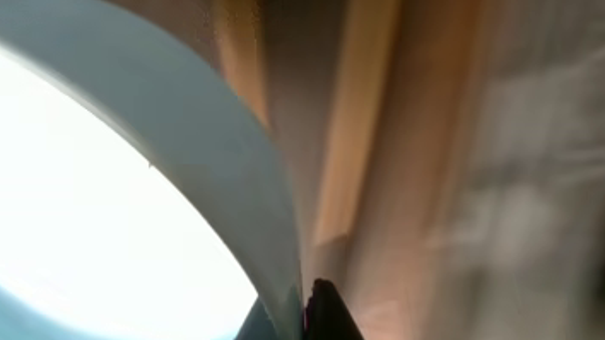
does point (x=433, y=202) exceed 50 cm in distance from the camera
No.

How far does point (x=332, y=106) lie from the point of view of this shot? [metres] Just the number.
0.254

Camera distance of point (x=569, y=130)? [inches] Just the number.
9.5

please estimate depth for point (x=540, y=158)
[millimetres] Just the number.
246

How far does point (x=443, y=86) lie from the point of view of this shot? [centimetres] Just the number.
24.5

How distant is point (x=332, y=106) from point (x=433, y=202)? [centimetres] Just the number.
6.4

